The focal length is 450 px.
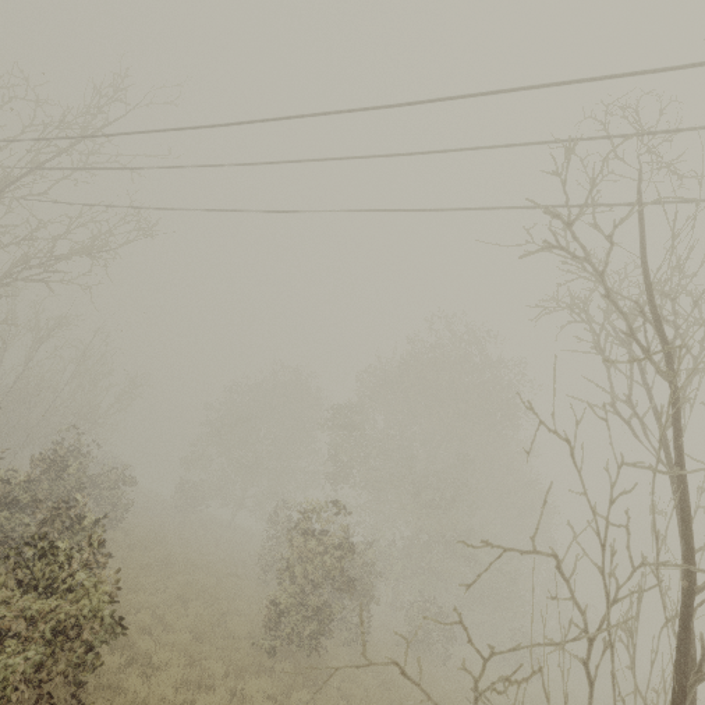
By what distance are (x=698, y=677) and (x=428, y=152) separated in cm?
861

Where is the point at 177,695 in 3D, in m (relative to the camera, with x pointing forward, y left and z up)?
(7.56, 2.99, -5.84)

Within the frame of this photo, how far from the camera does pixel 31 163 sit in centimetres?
1524

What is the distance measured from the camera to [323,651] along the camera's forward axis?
1260 cm

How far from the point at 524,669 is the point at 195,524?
21751 millimetres

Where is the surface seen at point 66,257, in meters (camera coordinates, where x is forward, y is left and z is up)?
(14.57, 9.82, 3.24)

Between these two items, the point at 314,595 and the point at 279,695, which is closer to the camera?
the point at 279,695

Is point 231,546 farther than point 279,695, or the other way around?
point 231,546

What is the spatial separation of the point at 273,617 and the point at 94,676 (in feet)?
15.6

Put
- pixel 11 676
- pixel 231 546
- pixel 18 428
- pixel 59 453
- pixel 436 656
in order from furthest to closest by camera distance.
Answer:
1. pixel 231 546
2. pixel 18 428
3. pixel 436 656
4. pixel 59 453
5. pixel 11 676

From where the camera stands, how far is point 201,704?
314 inches

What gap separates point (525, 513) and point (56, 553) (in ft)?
99.0

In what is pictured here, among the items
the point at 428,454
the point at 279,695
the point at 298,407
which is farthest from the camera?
the point at 298,407

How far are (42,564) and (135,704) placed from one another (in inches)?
116

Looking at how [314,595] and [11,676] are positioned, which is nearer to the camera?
[11,676]

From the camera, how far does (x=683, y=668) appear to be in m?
4.16

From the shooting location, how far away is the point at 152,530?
74.6ft

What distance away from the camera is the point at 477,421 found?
27758 mm

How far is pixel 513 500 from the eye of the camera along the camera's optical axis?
29.2 metres
